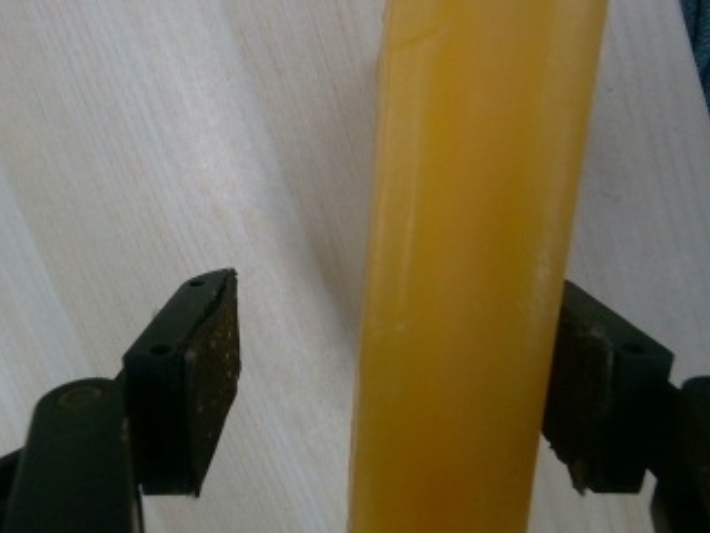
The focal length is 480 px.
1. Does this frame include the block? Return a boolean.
true
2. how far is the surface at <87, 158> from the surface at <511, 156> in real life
128 millimetres
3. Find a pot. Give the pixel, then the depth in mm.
not in view
